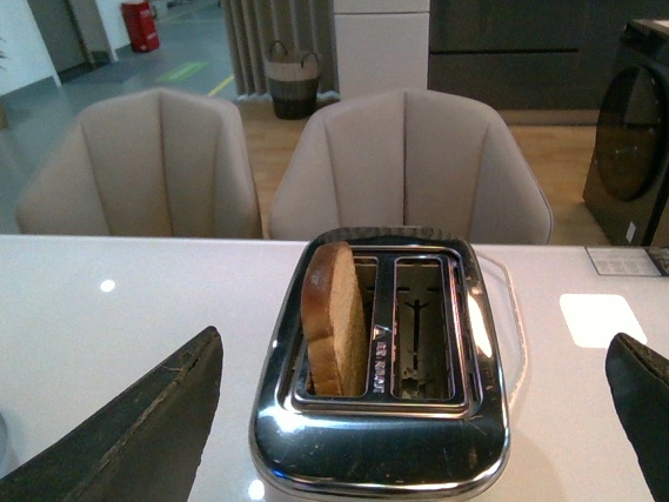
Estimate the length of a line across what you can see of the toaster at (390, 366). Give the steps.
Actual span ≈ 15.4 cm
Edges: (263, 366), (501, 366)
Span in the image = 501 - 263 = 238 px
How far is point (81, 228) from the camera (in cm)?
95.4
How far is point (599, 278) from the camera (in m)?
0.682
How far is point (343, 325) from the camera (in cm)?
32.0
